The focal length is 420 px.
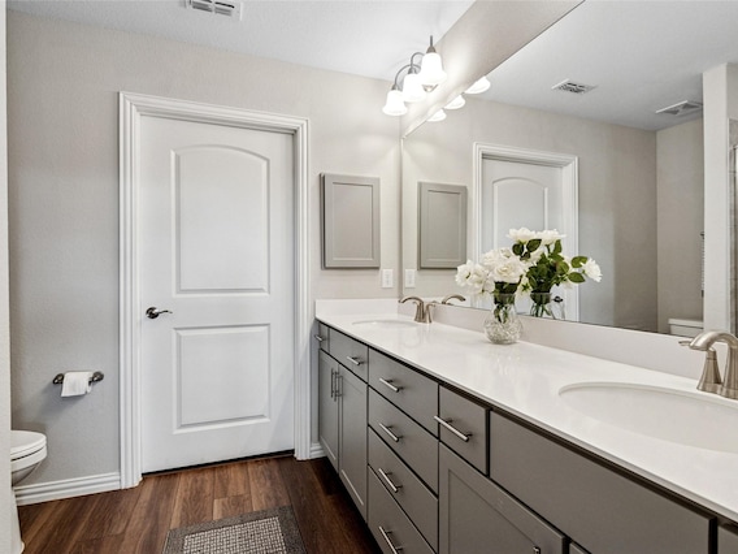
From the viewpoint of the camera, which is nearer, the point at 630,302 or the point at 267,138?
the point at 630,302

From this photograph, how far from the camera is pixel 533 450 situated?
789 millimetres

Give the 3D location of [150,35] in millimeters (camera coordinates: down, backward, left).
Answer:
(-1262, -2243, 1143)

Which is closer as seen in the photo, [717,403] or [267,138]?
[717,403]

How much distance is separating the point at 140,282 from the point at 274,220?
0.78 m

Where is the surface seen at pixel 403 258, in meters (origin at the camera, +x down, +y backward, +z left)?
(-0.12, -2.64, -0.22)

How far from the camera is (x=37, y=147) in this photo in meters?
2.07

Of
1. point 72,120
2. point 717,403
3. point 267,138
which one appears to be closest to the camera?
point 717,403

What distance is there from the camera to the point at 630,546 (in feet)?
1.95

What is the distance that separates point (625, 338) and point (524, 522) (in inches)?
27.5

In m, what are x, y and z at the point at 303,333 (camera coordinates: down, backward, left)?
(0.33, -2.50, 0.38)

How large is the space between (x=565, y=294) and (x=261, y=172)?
5.96 feet

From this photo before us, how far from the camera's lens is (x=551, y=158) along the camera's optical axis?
5.11ft

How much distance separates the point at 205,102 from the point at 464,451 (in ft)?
7.31

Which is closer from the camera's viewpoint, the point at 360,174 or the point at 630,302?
the point at 630,302

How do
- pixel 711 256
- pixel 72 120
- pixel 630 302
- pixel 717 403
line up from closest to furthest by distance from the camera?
pixel 717 403, pixel 711 256, pixel 630 302, pixel 72 120

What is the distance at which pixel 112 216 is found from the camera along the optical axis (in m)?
2.18

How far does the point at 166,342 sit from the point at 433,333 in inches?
57.6

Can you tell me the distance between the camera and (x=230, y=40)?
2.29 m

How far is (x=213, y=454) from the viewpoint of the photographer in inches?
95.0

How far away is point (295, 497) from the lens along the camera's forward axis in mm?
2041

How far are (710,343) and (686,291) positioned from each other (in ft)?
0.94

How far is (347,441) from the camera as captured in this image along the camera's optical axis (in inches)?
75.4
